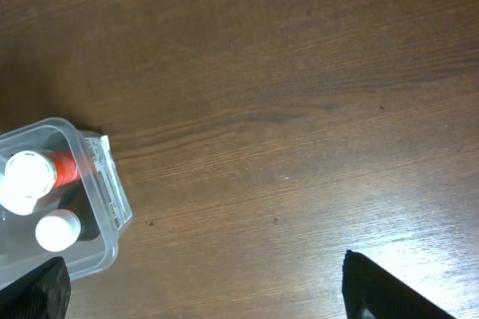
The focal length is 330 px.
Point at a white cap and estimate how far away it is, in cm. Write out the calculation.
Pixel: (59, 225)
Edge pixels: (39, 243), (77, 217)
Size in the image = √((77 - 39)² + (243 - 217)²) = 46 px
Actual size ≈ 3.5 cm
Depth = focal length · actual size / size in the image = 330 · 3.5 / 46 = 25.1 cm
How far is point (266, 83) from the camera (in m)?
0.342
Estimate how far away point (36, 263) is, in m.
0.384
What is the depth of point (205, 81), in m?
0.348
